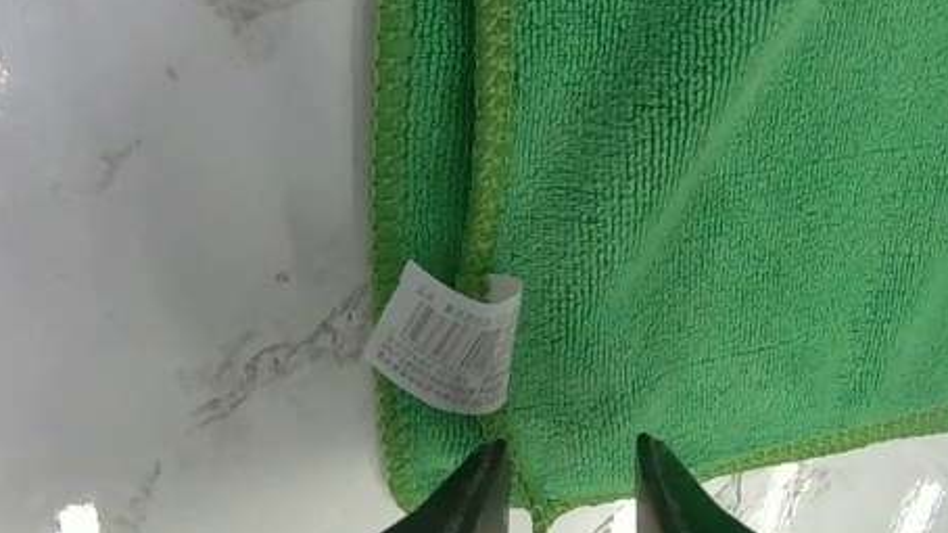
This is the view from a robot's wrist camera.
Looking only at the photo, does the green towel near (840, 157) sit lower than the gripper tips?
No.

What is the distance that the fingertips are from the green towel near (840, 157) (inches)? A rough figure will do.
3 inches.

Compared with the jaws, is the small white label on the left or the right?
Left.

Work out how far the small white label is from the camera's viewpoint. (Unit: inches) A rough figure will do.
5 inches.

